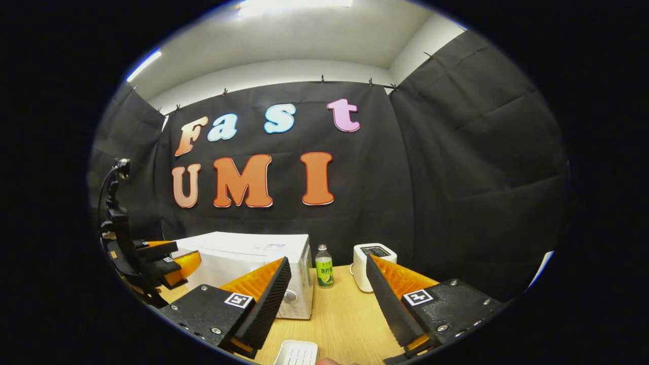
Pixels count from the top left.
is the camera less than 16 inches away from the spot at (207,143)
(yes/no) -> No.
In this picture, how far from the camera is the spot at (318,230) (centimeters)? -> 79.0 centimeters.
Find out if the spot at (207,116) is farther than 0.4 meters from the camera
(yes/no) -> Yes.
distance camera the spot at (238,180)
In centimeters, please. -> 77.2 centimeters.
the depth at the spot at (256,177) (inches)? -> 31.0 inches.
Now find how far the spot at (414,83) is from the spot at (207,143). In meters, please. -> 1.419 meters.
